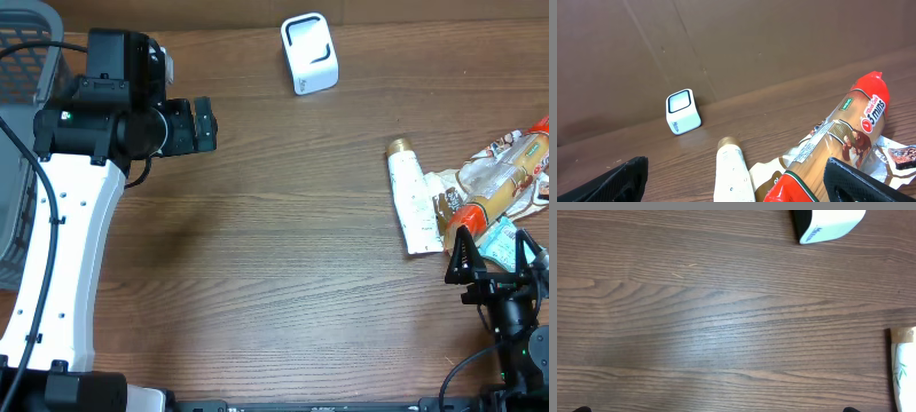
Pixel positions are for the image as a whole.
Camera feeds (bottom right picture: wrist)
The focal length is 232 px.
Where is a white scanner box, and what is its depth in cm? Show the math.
Pixel: (829, 223)
Edges: (794, 227), (853, 227)
Apparent size = 853 - 794 = 59 px
Real size ≈ 8.9 cm
Distance = focal length · real size / apparent size = 232 · 8.9 / 59 = 35.0 cm
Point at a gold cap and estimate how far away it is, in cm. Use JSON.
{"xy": [910, 334], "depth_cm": 35.7}
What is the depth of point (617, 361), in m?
0.323
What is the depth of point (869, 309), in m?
0.394
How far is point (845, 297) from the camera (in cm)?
38.7
